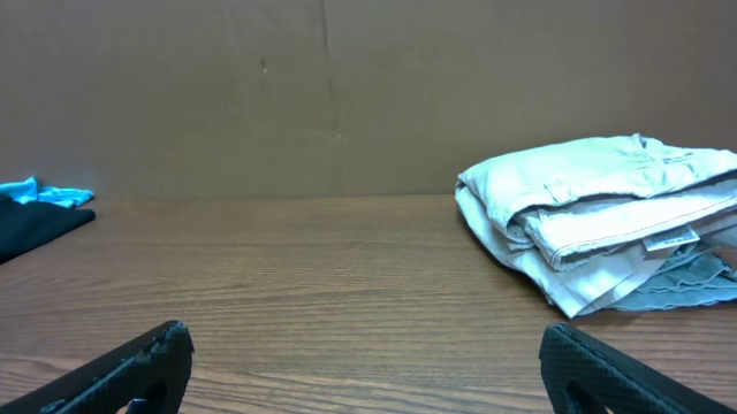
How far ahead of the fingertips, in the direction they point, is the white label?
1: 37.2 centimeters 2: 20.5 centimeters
2
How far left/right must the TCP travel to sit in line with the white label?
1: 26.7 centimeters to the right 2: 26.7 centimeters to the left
1
